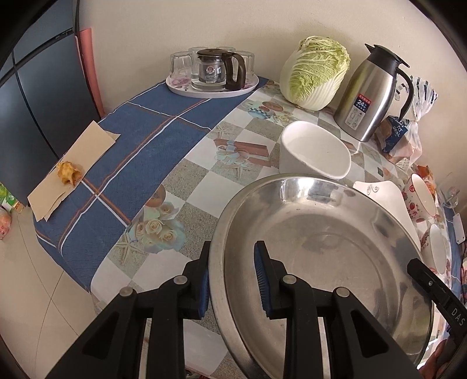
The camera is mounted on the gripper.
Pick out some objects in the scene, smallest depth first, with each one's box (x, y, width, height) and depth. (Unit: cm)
- white bowl: [279, 121, 72, 59], 28.8 cm
- clear drinking glass: [189, 46, 19, 35], 35.1 cm
- glass teapot: [192, 49, 54, 42], 35.1 cm
- clear drinking glass: [170, 51, 22, 28], 37.1 cm
- clear drinking glass: [236, 51, 19, 28], 39.0 cm
- white oval tray: [166, 75, 93, 24], 41.5 cm

